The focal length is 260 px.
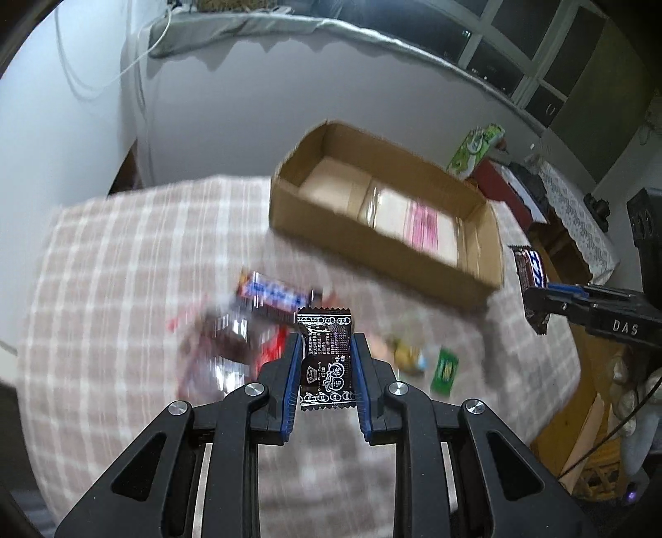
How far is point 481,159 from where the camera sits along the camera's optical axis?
0.730 m

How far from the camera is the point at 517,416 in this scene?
20.5 centimetres

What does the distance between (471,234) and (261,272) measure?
0.932ft

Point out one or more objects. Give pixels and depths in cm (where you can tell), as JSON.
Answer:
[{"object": "open cardboard box", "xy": [414, 248], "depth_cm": 20.8}, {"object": "green packet", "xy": [445, 368], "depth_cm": 21.7}, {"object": "small dark brown candy packet", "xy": [327, 364], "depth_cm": 11.5}, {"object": "red-edged clear bag", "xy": [224, 344]}]

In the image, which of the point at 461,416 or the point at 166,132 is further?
the point at 166,132

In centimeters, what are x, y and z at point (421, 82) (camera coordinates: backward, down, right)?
(-55.0, -56.8, 27.9)

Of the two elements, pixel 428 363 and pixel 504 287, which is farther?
pixel 504 287

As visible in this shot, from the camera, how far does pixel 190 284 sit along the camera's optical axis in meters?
0.207

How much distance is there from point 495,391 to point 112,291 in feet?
1.355

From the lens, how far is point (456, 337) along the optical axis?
0.245 meters

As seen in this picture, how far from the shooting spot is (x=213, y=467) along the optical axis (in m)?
0.044

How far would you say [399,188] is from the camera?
0.341 m

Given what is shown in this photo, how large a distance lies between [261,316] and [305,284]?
0.058 m

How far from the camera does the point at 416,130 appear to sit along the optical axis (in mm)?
712

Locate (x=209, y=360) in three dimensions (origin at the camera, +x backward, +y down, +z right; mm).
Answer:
(-157, 59, -81)

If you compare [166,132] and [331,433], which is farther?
[166,132]

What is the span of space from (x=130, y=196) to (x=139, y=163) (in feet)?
1.655

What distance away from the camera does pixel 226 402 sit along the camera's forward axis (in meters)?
0.069
